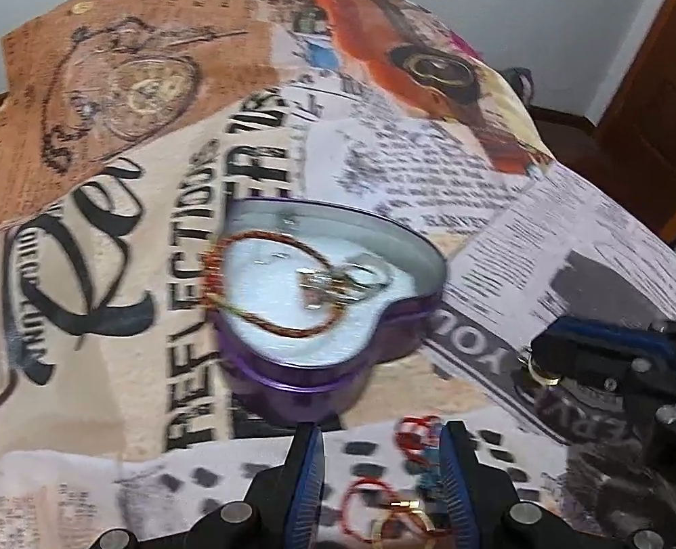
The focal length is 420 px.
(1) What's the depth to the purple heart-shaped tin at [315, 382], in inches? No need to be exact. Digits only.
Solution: 5
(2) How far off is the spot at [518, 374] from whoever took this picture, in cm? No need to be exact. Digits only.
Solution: 17
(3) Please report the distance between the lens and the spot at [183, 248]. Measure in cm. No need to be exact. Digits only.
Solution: 21
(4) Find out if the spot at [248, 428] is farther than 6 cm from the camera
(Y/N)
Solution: Y.
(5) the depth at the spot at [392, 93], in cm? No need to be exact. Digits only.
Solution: 53
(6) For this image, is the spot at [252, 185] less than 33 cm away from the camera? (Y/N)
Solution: Y.
